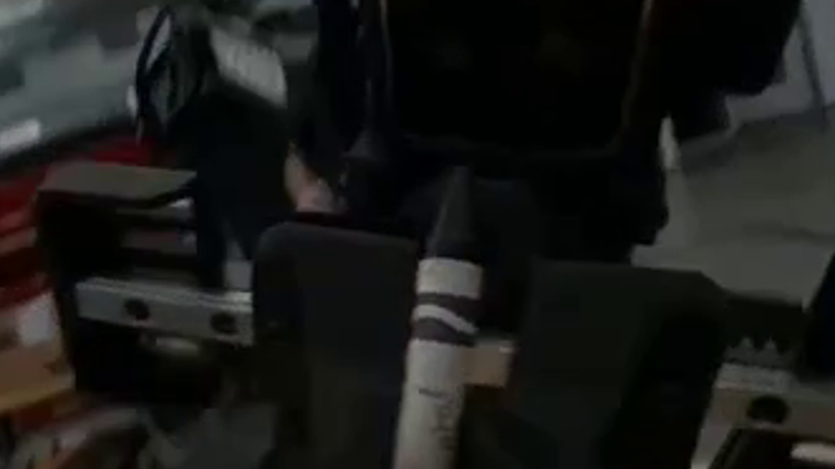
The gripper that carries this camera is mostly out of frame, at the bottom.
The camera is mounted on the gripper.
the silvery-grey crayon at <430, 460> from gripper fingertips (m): 0.008
